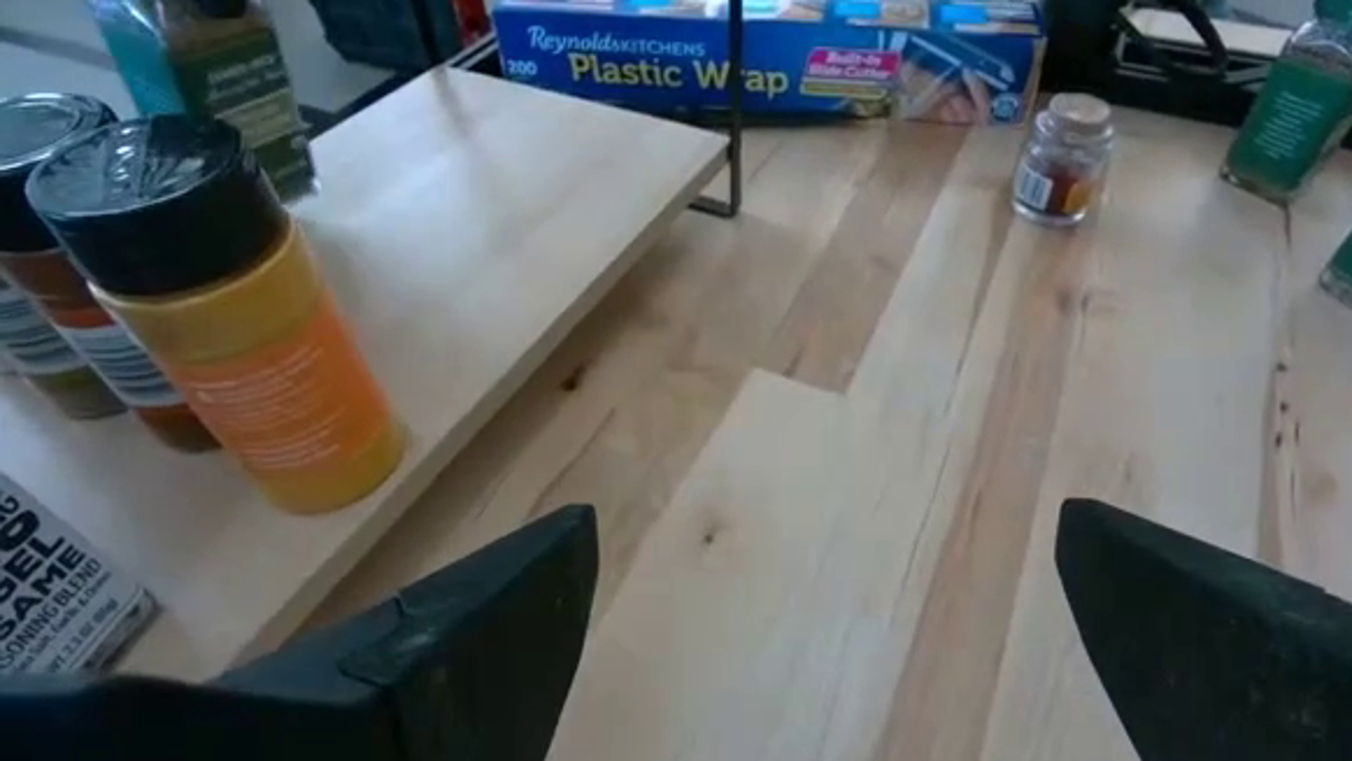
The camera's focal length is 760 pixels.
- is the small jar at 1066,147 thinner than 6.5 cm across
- yes
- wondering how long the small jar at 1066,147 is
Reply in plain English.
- Estimated 6.7 cm.
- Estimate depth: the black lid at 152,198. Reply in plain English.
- 15.9 cm from the camera.
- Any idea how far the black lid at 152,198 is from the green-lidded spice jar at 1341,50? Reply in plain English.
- Approximately 49.0 cm.
